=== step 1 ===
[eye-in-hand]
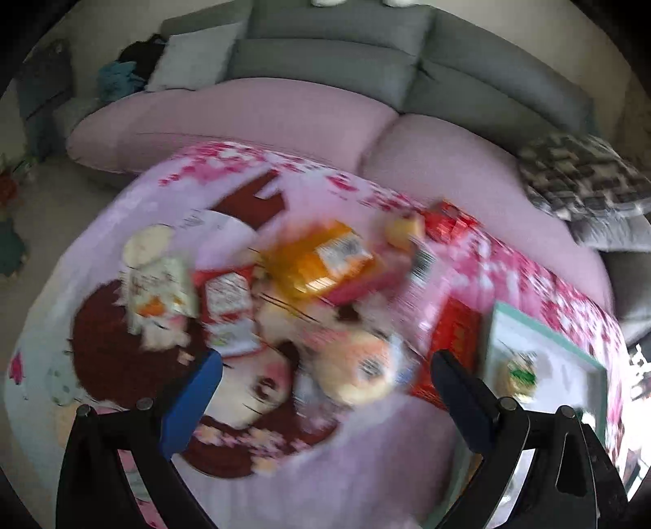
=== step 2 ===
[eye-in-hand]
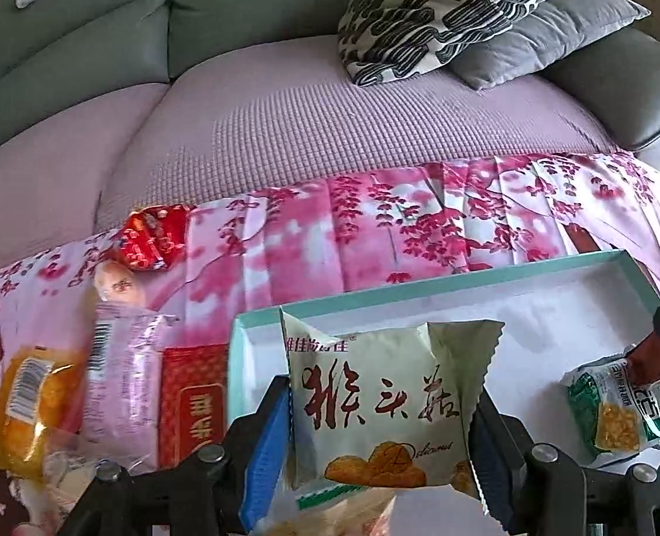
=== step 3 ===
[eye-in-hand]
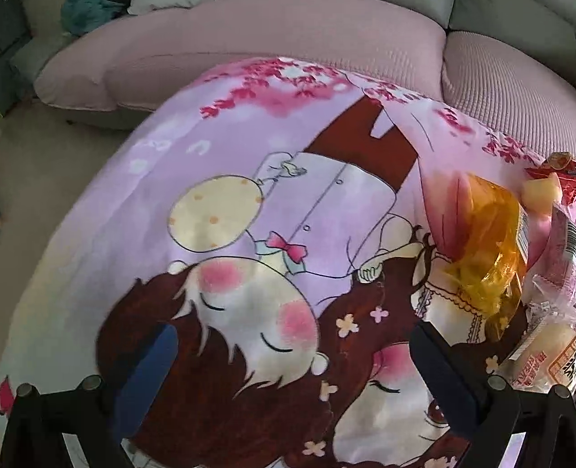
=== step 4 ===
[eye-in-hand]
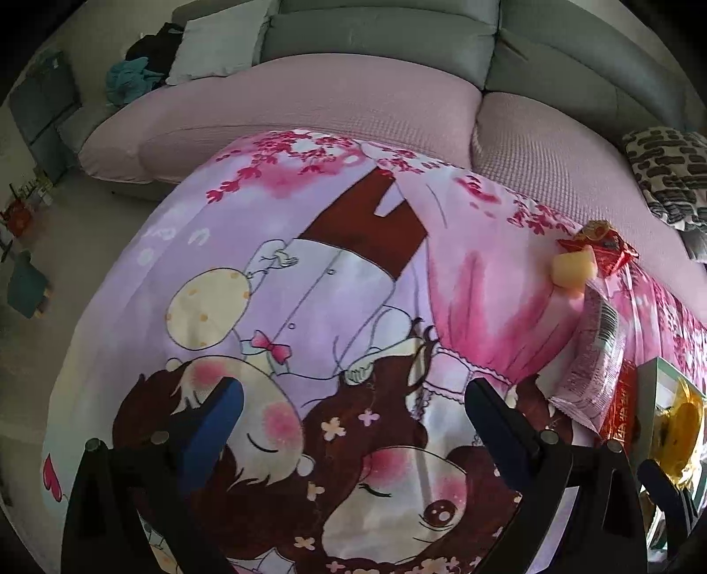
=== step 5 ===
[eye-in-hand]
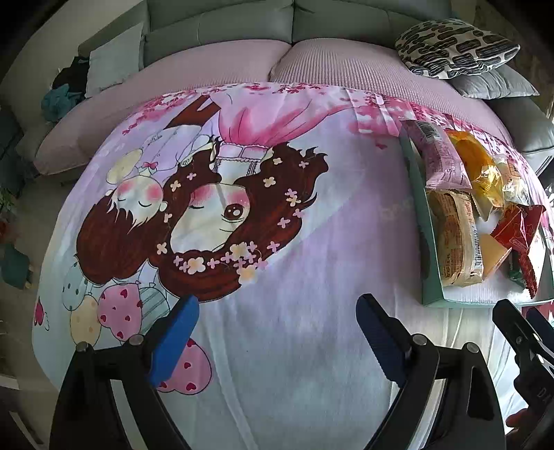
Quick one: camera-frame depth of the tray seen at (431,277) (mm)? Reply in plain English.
The camera is 137mm from the tray seen at (431,277).
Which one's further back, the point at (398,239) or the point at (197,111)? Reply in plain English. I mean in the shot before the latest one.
I'd go with the point at (197,111).
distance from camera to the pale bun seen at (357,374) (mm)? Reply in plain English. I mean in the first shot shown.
The depth is 149mm.
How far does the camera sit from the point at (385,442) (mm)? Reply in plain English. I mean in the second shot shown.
Roughly 93mm.
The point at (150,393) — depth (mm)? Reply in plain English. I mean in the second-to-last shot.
Maybe 138mm.
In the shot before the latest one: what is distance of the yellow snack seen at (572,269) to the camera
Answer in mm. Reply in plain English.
It's 167mm away.
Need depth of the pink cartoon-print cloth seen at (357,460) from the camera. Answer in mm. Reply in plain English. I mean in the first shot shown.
I'd estimate 153mm.
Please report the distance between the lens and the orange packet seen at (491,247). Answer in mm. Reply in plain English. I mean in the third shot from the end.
Approximately 128mm.
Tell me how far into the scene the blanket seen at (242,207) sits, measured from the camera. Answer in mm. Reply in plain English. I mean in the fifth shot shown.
200mm from the camera.
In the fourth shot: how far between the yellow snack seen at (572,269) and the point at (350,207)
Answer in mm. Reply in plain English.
Somewhere around 193mm.
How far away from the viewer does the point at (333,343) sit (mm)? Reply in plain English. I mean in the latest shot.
It's 143mm away.
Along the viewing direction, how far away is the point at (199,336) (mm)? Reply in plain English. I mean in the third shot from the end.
Depth: 149mm.
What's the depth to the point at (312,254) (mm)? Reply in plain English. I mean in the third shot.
Around 169mm.
